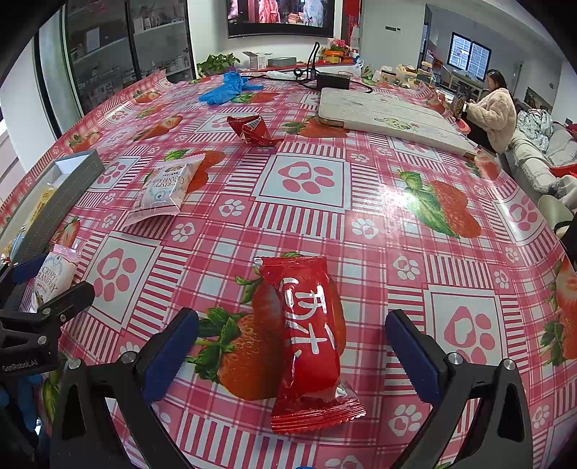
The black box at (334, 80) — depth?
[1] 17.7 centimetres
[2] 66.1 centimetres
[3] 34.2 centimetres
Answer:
3
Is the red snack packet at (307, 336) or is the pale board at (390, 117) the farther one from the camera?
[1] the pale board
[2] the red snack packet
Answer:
1
